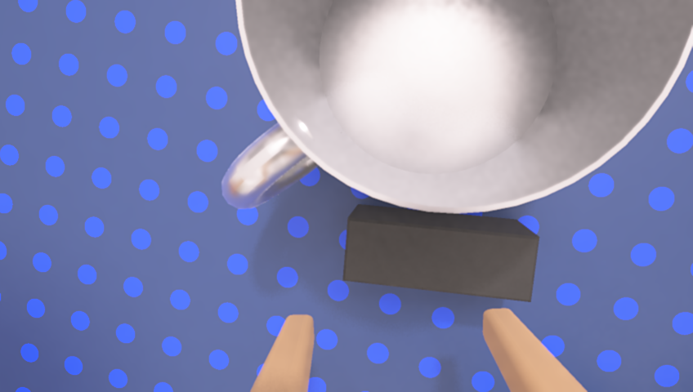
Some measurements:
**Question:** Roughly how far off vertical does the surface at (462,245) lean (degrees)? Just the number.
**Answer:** 90

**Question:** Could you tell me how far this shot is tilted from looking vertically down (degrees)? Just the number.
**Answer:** 10

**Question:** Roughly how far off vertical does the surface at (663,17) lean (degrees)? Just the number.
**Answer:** 0

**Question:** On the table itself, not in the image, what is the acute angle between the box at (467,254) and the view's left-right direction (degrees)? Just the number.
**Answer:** 5

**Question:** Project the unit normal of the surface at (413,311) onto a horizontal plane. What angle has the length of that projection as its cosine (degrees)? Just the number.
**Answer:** 90

